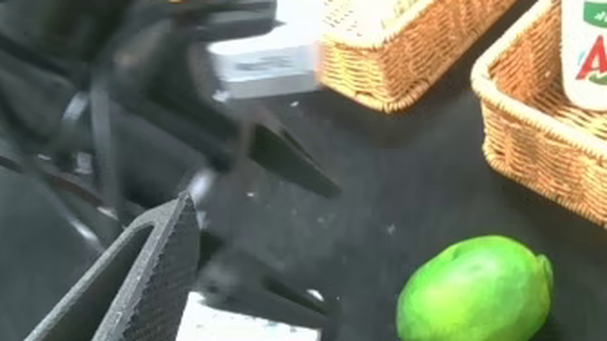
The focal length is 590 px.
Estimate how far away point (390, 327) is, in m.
0.354
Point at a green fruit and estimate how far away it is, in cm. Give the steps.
Position in the image: (477, 294)
Opposite edges: (399, 301), (549, 301)
Size in the image = 549 − 399 = 150 px
Actual size ≈ 7.6 cm
Depth = focal length × actual size ÷ size in the image = 590 × 7.6 ÷ 150 = 29.9 cm
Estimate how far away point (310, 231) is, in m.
0.411
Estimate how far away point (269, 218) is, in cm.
42.8
